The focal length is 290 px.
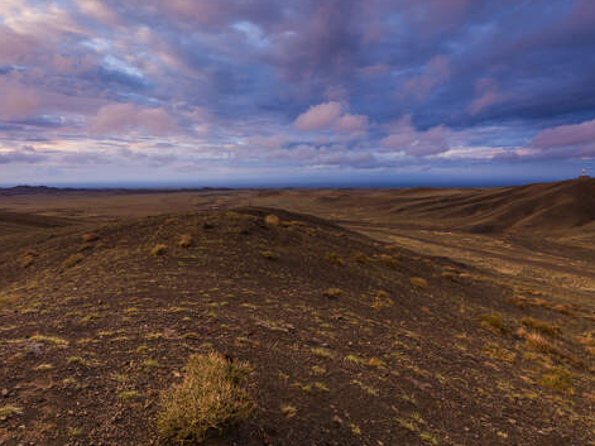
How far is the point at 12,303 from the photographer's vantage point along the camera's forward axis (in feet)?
33.0

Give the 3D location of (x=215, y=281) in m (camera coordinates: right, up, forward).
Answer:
(-3.51, -2.49, 12.28)

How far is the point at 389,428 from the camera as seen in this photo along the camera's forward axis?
5721 millimetres

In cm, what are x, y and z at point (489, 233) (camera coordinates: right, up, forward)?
(4313, -234, 6465)

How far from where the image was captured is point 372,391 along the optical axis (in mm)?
6824

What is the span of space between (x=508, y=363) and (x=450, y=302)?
20.3 feet

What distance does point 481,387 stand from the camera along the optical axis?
807cm

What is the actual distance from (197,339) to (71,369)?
2.58 meters

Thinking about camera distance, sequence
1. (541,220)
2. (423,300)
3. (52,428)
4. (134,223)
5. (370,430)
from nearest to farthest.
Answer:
(52,428) → (370,430) → (423,300) → (134,223) → (541,220)

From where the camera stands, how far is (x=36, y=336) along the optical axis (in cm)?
727

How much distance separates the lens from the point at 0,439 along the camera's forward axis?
4012mm

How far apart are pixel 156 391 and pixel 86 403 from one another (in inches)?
42.2

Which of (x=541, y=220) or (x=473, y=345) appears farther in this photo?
(x=541, y=220)

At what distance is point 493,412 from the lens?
22.8ft

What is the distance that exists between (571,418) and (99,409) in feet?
34.1

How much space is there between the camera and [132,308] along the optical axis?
9188mm

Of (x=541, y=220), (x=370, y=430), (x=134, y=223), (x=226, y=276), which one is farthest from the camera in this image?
(x=541, y=220)

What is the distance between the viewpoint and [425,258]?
92.0 ft

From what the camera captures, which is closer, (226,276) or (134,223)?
(226,276)

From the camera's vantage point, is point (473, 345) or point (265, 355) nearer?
point (265, 355)

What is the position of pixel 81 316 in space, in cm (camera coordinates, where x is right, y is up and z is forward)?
(-648, -281, 866)

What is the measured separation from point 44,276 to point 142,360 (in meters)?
11.6

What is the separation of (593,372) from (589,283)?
2399cm
